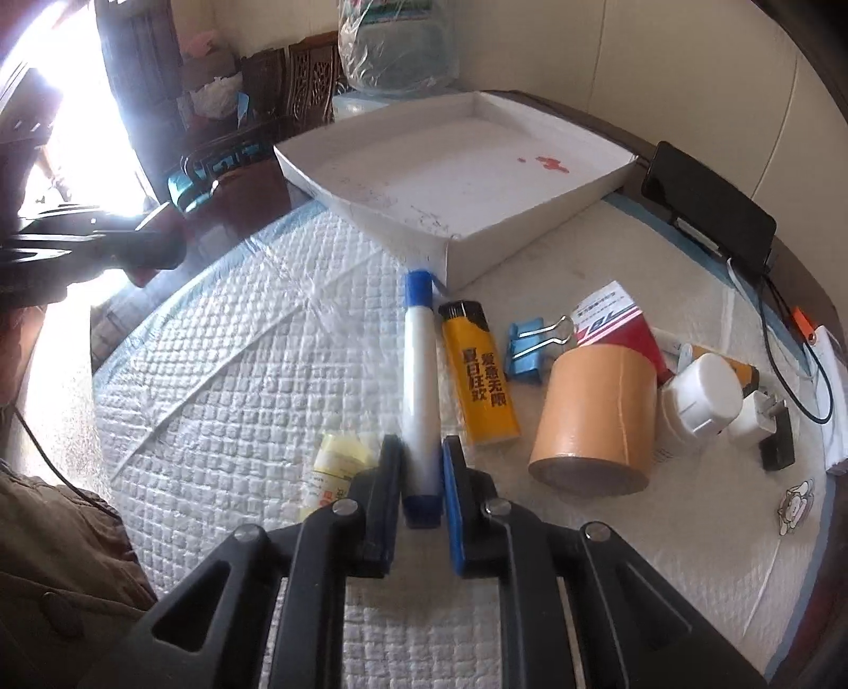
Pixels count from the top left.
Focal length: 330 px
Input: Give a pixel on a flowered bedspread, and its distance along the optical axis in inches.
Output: I can't spot any flowered bedspread.
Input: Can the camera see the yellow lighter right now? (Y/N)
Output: Y
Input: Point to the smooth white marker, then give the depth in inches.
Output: 420,382, 5.2 inches
